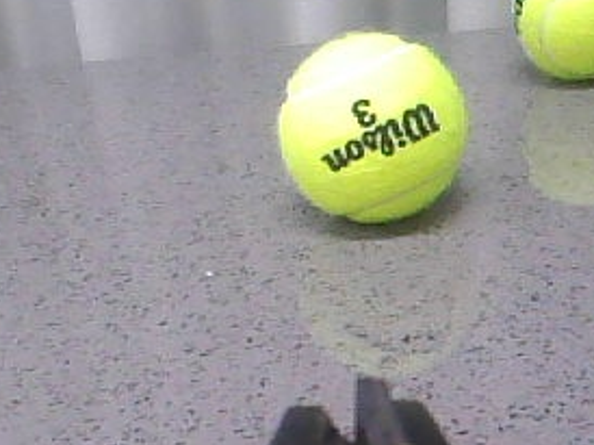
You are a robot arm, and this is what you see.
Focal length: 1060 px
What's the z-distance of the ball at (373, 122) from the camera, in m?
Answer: 0.358
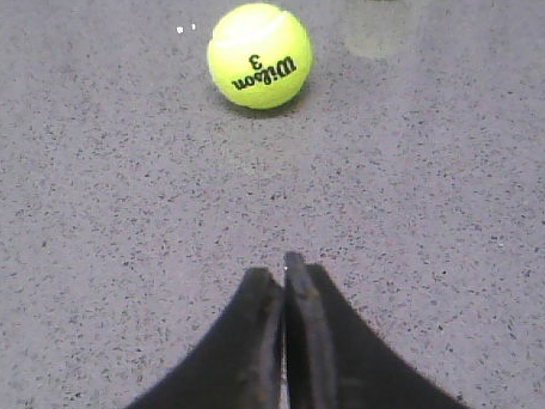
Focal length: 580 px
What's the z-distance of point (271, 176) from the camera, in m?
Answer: 0.356
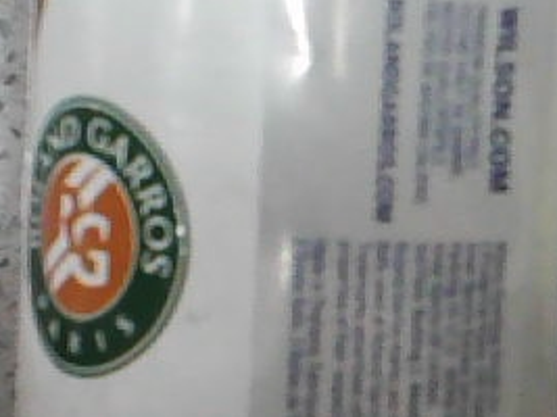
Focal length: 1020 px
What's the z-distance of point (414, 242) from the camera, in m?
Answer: 0.104
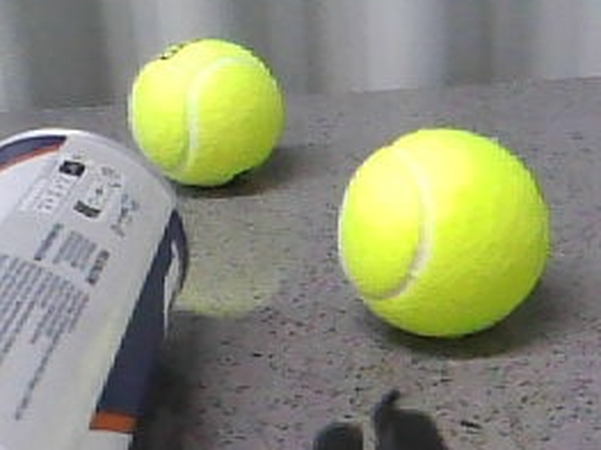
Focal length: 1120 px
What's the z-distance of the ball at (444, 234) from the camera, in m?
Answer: 0.332
